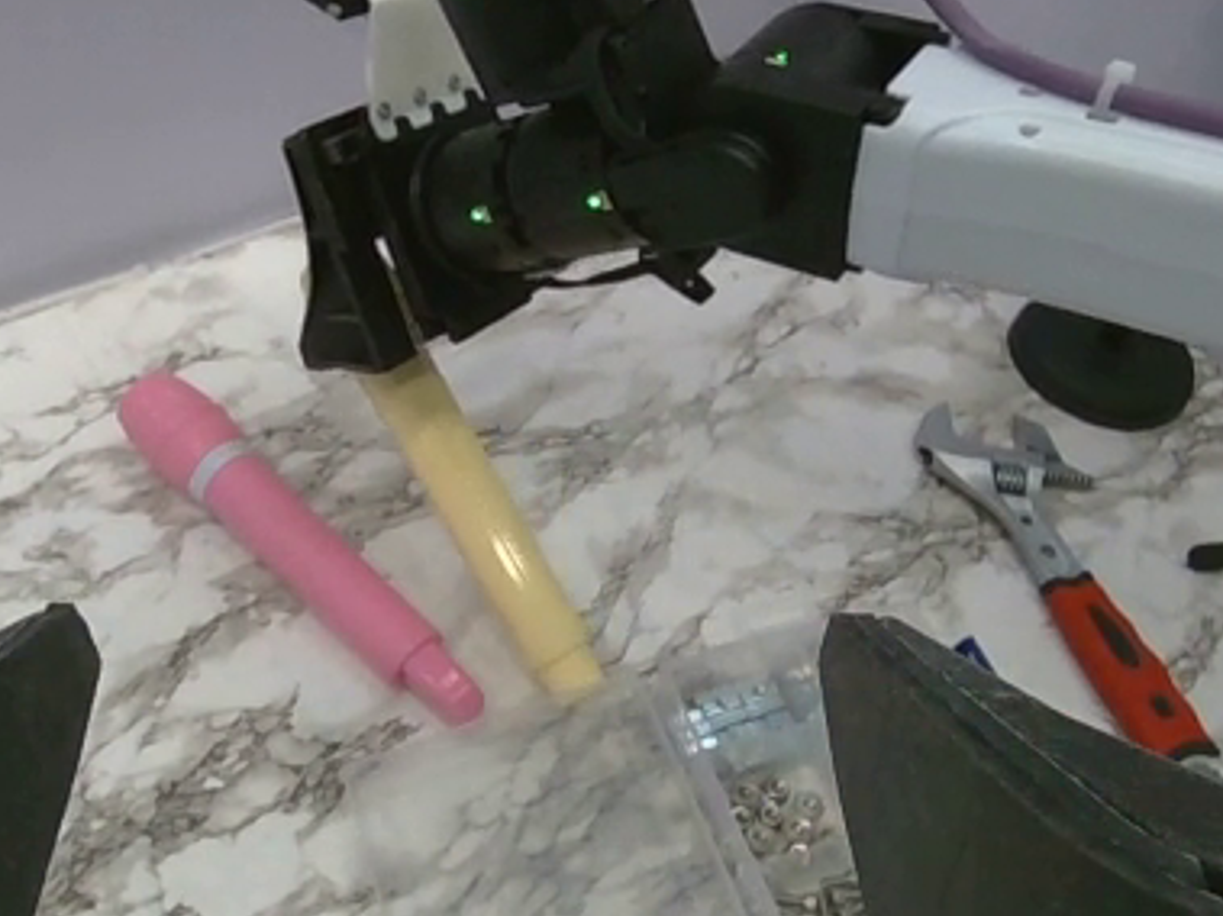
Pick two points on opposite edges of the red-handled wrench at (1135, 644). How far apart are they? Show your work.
True size ≈ 19.3 cm
Edge pixels: (989, 445), (1216, 754)
Apparent size = √((1216 - 989)² + (754 - 445)²) = 383 px
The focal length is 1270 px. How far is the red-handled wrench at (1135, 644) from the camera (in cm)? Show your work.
Distance from the camera = focal length · true size / apparent size = 1270 · 19.3 / 383 = 64.0 cm
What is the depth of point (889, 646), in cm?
12.9
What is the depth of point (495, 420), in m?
0.683
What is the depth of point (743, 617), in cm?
61.9
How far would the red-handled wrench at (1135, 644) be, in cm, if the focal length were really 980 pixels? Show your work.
Distance from the camera = focal length · true size / apparent size = 980 · 19.3 / 383 = 49.4 cm
